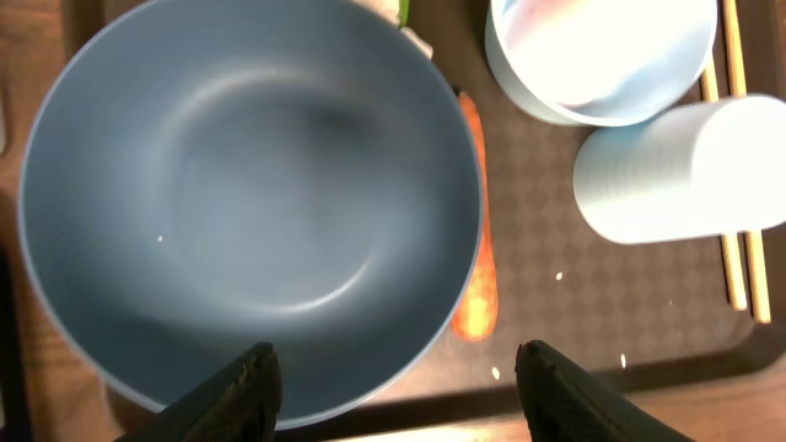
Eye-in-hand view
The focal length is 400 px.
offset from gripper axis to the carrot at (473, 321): right: 41 mm / down: 65 mm
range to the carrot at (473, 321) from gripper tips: 120 mm
